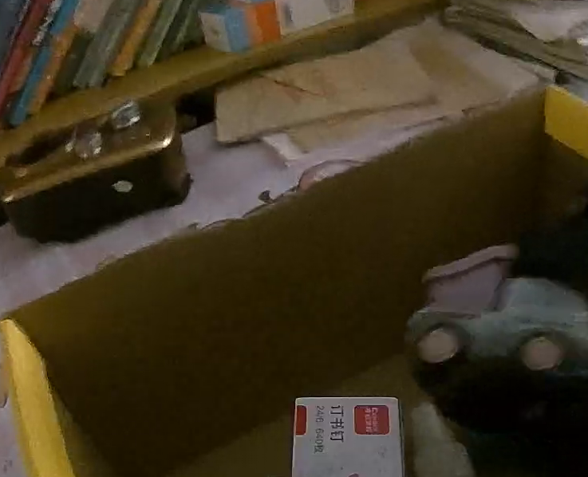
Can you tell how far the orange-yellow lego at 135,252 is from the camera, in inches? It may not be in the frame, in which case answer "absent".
absent
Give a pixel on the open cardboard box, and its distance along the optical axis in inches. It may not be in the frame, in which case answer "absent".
287,301, 9 inches
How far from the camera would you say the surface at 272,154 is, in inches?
approximately 18 inches
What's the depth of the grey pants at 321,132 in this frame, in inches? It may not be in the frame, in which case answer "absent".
absent
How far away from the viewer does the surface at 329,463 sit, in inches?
approximately 6 inches
